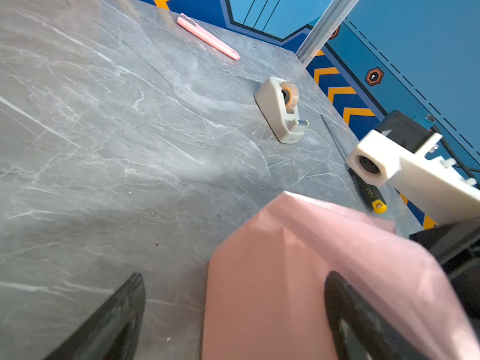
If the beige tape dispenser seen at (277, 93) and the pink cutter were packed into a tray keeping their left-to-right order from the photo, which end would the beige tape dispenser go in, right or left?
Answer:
right
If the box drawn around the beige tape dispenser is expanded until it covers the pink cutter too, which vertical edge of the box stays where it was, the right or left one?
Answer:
right
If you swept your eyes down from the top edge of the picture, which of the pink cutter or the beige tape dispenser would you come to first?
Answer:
the pink cutter
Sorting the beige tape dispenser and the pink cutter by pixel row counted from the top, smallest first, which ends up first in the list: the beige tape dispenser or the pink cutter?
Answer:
the pink cutter
